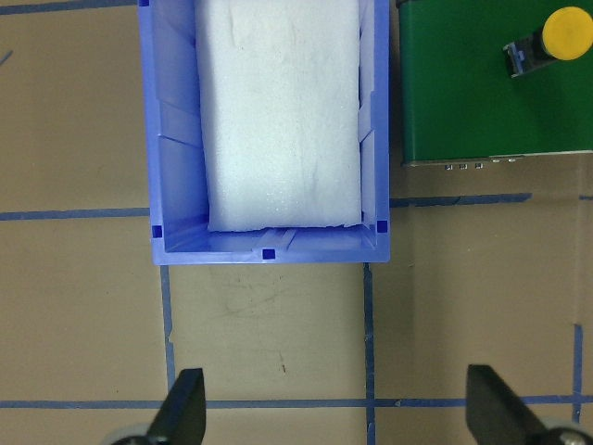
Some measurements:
wrist view, fingers at the white foam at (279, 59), up or down? Return JSON.
=> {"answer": "up"}
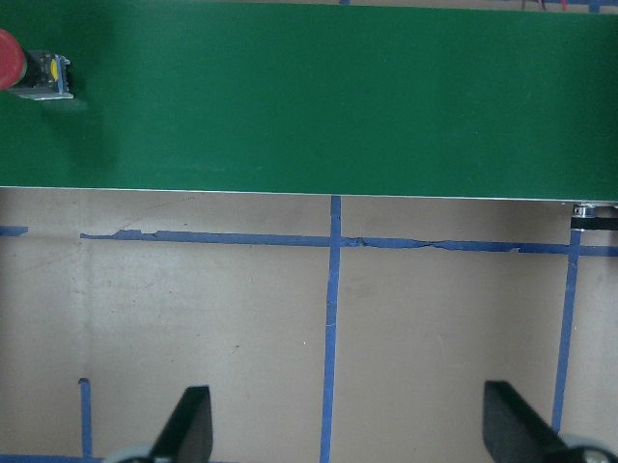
wrist view, fingers at the red button, up or down? Return JSON.
=> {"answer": "up"}
